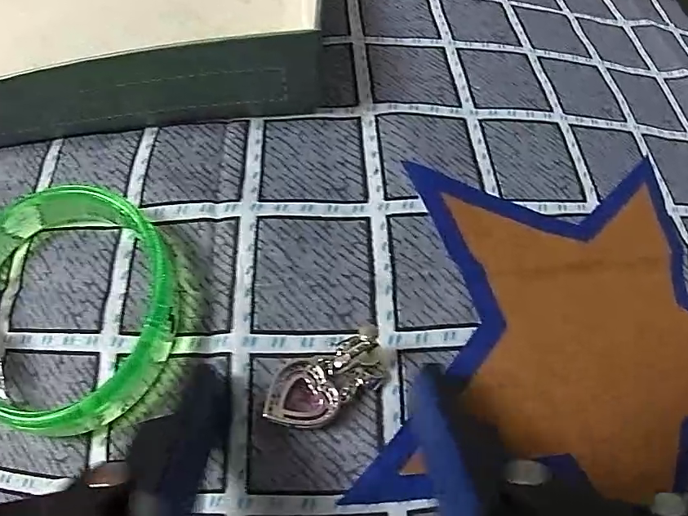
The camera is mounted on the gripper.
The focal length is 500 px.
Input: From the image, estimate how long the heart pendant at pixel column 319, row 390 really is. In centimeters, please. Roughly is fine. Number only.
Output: 4
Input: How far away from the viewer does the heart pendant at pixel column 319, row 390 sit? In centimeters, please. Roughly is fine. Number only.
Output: 13
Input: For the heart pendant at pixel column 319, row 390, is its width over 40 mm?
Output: No.
